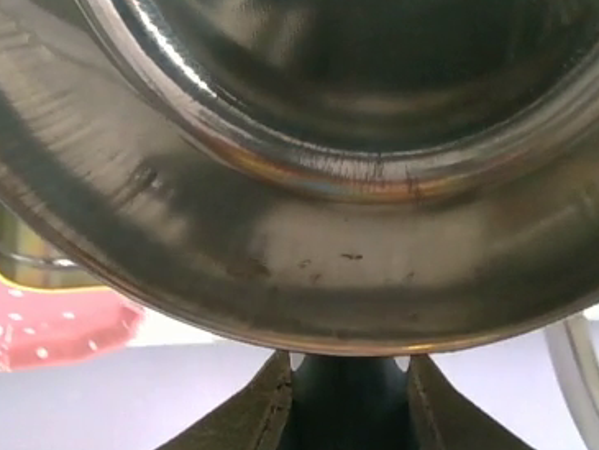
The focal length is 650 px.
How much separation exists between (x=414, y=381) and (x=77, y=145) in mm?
62

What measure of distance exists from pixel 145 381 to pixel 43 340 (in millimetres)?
116

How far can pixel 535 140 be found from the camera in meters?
0.098

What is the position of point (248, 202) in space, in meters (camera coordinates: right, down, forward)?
(-0.008, -0.003, 0.100)

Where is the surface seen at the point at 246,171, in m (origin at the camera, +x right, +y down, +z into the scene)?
(-0.008, -0.008, 0.102)

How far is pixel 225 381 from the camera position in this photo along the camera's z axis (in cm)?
56.1

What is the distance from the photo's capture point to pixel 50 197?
0.092 metres

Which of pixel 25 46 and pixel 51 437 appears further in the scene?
pixel 51 437

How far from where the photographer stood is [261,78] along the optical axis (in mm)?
106

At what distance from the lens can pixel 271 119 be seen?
0.343 feet

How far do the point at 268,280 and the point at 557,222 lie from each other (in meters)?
0.044

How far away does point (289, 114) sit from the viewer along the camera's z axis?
4.12 inches

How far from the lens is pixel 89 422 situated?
0.533 m

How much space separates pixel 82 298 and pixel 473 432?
376 mm

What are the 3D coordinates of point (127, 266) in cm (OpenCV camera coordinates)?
(-2.4, 0.6, 9.2)

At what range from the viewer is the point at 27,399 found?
0.533 meters

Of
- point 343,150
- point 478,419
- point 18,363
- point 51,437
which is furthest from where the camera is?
point 51,437

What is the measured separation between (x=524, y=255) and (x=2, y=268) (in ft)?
0.721

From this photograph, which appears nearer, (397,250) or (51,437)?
(397,250)

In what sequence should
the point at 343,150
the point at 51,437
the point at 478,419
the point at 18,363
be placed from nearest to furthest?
the point at 478,419, the point at 343,150, the point at 18,363, the point at 51,437

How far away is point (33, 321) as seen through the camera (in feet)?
1.456
